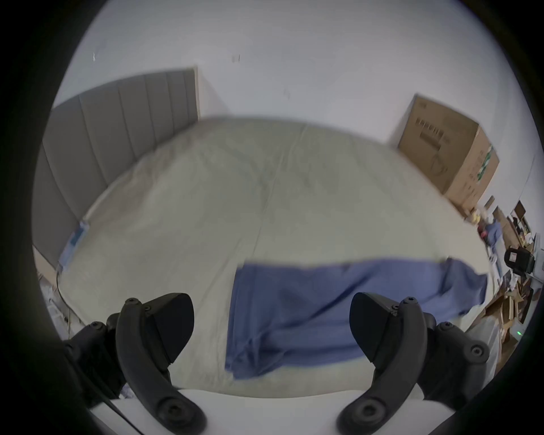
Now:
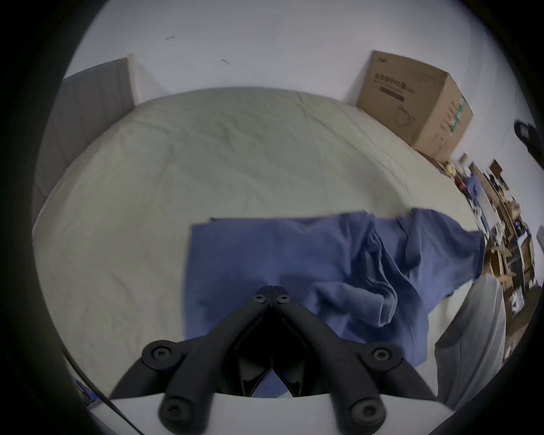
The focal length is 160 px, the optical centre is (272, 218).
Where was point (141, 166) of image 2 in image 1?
[239, 192]
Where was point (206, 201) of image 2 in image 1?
[307, 236]
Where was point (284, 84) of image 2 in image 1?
[336, 123]
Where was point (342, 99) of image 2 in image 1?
[385, 142]
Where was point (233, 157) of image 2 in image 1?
[318, 202]
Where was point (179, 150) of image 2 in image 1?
[272, 187]
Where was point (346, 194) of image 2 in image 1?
[391, 241]
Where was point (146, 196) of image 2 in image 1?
[255, 222]
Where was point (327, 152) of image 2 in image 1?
[379, 205]
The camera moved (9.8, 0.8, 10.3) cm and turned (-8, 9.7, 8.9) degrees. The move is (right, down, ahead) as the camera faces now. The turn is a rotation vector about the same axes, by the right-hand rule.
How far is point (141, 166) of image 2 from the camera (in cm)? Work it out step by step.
Match in image 1: (239, 192)
Lens distortion: too large to triangulate
Depth ≈ 22.0 cm
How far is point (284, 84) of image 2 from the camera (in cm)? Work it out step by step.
Match in image 1: (336, 123)
Lens distortion: too large to triangulate
Depth ≈ 76.8 cm
